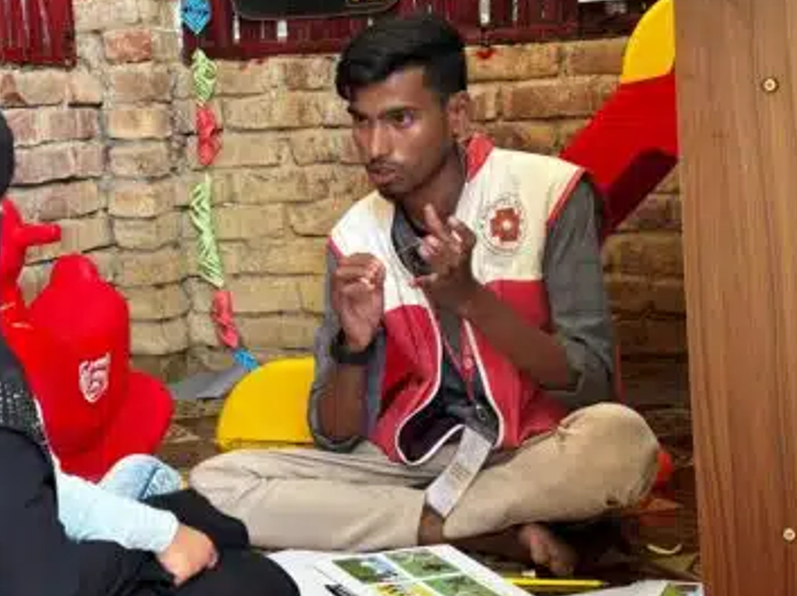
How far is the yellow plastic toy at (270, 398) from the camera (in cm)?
306.6
